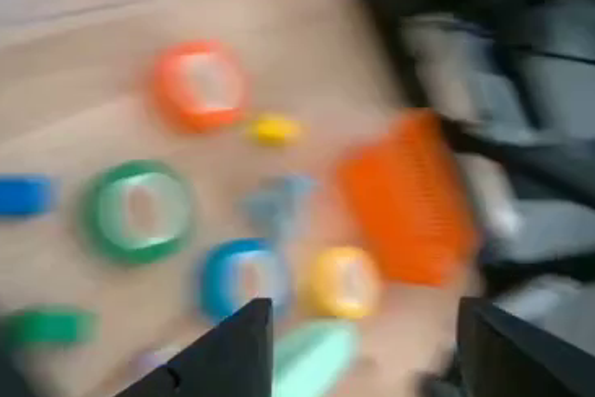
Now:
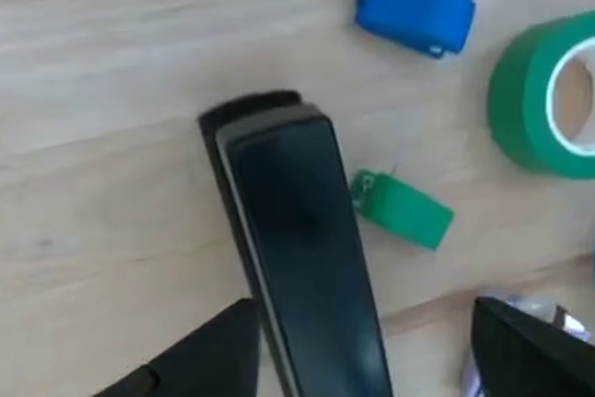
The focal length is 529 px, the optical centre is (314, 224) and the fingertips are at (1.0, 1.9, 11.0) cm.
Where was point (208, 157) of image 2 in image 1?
out of view
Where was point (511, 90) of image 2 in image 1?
[96, 222]
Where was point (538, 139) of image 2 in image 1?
[126, 246]
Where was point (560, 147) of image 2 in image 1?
[146, 244]
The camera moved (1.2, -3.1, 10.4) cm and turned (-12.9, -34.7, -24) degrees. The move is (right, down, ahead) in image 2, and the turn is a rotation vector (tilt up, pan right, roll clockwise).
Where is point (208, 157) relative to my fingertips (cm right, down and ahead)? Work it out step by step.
Same point in image 1: out of view, so can't triangulate
Depth ≈ 18.6 cm
Right of the camera = (x - centre x) · depth / focal length = (208 - 314) · 18.6 / 529 = -3.7 cm
Down from the camera = (y - centre y) · depth / focal length = (157 - 224) · 18.6 / 529 = -2.4 cm
Offset = (right, down, depth) - fingertips = (-3.7, -2.4, 18.6) - (1.0, 1.9, 11.0) = (-4.7, -4.3, 7.6) cm
Between the fingers? no
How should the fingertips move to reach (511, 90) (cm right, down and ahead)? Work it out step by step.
Same point in image 1: (96, 222)
Lens distortion: too large to triangulate
Depth ≈ 19.4 cm
Right of the camera = (x - centre x) · depth / focal length = (511 - 314) · 19.4 / 529 = 7.2 cm
Down from the camera = (y - centre y) · depth / focal length = (90 - 224) · 19.4 / 529 = -4.9 cm
Offset = (right, down, depth) - fingertips = (7.2, -4.9, 19.4) - (1.0, 1.9, 11.0) = (6.2, -6.8, 8.4) cm
Between the fingers? no
